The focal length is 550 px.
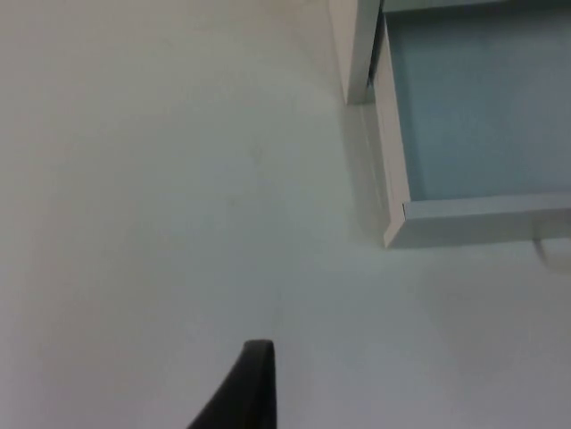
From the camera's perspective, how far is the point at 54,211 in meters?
0.435

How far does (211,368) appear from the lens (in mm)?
380

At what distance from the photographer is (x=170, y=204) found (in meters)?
0.435

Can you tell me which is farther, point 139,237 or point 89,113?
point 89,113

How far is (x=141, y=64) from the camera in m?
0.495

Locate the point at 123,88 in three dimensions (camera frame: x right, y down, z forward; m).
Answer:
(-0.145, -0.119, 0.484)

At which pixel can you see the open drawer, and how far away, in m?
(486, 212), 0.337 m

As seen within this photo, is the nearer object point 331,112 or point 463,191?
point 463,191

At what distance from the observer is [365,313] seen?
15.49 inches

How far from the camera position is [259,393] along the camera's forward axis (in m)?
0.121

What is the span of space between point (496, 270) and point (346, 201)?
0.122 metres

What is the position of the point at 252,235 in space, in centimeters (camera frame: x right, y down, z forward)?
(-2.8, 0.9, 42.2)

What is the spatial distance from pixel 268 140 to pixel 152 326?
0.176m

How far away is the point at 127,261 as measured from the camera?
415mm

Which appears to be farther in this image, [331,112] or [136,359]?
[331,112]

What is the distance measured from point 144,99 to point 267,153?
0.122m

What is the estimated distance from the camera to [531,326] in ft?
1.266

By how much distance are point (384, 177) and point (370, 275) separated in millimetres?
85
